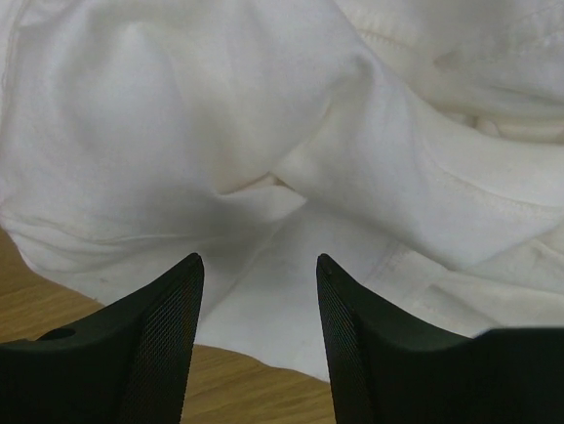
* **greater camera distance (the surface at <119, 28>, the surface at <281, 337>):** the surface at <281, 337>
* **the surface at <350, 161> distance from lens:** 0.111 m
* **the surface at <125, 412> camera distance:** 0.071 m
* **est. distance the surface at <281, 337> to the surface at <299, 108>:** 0.132 m
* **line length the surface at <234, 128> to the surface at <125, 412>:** 0.079 m
